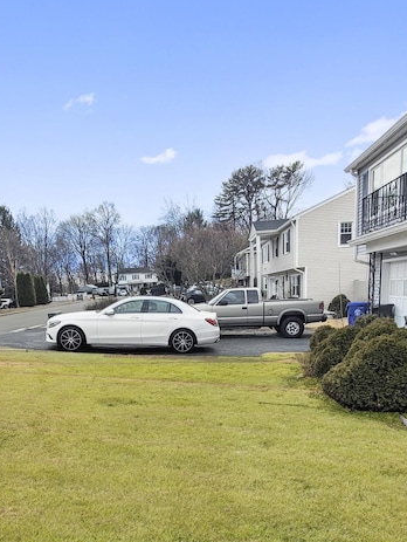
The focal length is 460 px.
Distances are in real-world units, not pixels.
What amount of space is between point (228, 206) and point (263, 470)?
58.2 metres

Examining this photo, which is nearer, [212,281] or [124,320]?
[124,320]

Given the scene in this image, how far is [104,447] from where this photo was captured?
14.0 feet

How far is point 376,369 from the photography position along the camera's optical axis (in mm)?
6110

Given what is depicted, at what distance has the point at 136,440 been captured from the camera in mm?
4512

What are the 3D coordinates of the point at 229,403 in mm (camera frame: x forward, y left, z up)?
(6230, -372, -1866)

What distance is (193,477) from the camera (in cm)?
366

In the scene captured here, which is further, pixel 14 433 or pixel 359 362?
pixel 359 362

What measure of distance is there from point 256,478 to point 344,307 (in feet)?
61.8

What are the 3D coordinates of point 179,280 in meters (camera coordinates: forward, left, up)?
(60.66, 3.19, -1.58)

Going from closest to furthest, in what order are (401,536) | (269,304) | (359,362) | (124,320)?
(401,536)
(359,362)
(124,320)
(269,304)

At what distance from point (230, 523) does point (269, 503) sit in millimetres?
432

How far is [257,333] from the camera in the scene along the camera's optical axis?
16863 millimetres

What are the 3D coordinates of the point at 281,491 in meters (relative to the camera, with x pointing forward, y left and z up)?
(3.45, -0.63, -1.76)

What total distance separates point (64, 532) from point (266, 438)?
2.59m

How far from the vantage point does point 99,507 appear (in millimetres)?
3041

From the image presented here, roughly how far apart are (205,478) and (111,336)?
839 cm

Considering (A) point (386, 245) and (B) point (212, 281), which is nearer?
(A) point (386, 245)

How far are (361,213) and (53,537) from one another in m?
15.5

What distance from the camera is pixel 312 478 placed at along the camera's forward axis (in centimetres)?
373

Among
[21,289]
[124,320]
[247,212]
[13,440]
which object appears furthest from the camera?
[247,212]

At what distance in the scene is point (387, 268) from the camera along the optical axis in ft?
51.5

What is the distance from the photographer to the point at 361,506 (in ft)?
10.6
